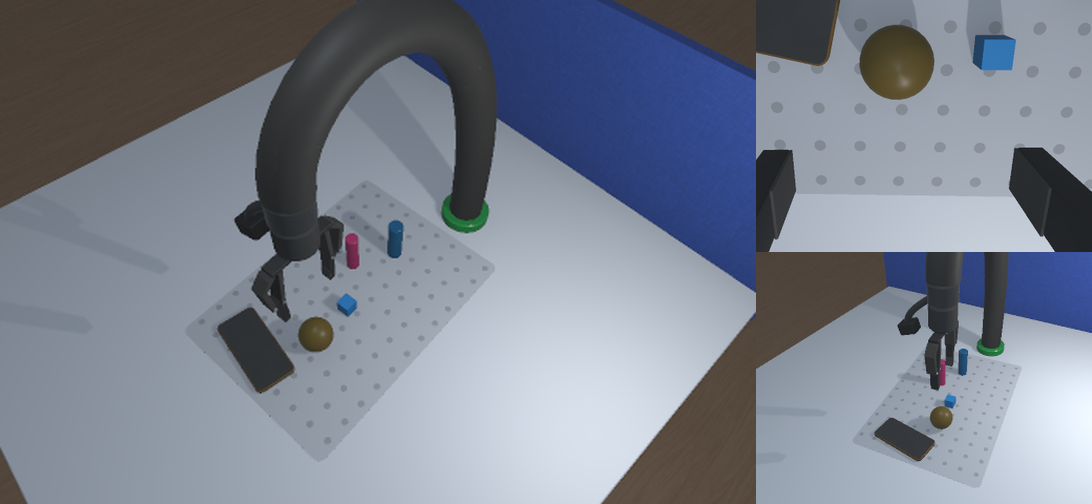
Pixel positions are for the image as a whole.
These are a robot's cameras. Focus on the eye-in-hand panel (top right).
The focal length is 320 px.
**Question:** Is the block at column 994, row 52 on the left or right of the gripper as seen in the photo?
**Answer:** Right

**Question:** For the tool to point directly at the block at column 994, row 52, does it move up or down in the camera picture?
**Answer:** Up

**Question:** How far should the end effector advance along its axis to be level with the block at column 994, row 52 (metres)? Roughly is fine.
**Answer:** About 0.14 m

